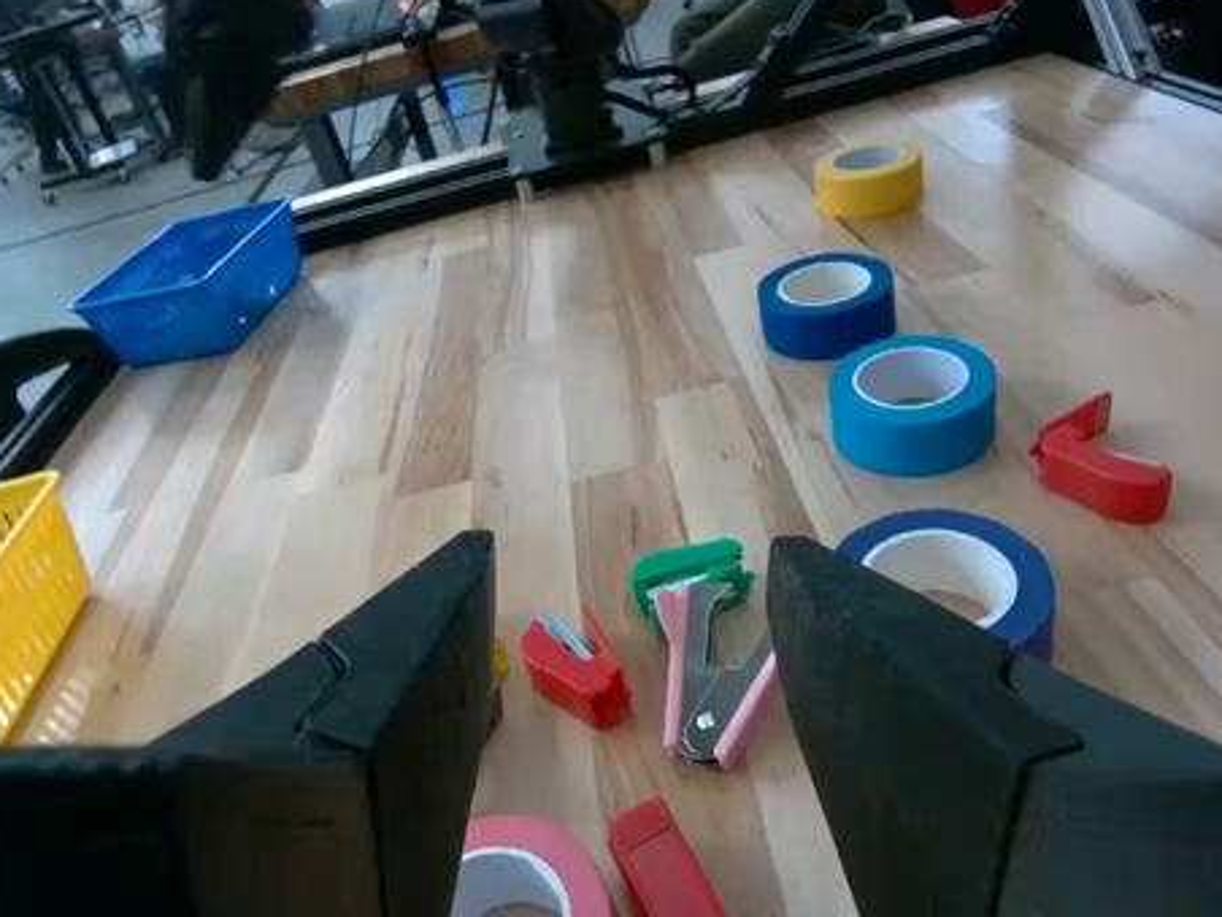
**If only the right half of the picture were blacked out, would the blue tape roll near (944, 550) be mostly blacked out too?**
Yes.

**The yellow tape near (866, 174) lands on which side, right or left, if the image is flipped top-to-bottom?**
Right.

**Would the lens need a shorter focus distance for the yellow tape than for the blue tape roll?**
No.

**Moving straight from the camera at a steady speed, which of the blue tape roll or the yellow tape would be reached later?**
The yellow tape.

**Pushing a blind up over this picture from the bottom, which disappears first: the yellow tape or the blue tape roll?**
The blue tape roll.

